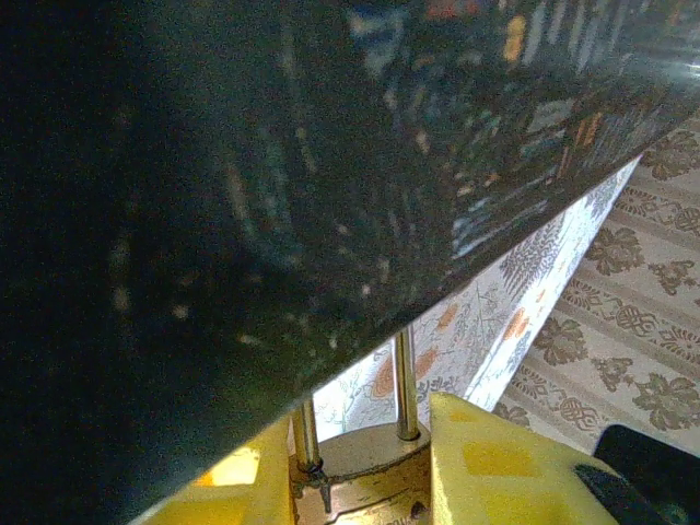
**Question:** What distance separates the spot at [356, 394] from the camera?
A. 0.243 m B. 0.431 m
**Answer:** A

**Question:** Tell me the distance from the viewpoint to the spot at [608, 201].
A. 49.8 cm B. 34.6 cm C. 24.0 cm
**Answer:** A

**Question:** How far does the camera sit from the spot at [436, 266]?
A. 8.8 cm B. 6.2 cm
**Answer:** B

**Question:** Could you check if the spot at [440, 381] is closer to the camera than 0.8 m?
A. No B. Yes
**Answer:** B

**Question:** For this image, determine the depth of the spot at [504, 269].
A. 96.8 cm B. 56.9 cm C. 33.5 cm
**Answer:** C

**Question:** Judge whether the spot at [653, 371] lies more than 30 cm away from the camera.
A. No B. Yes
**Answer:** B

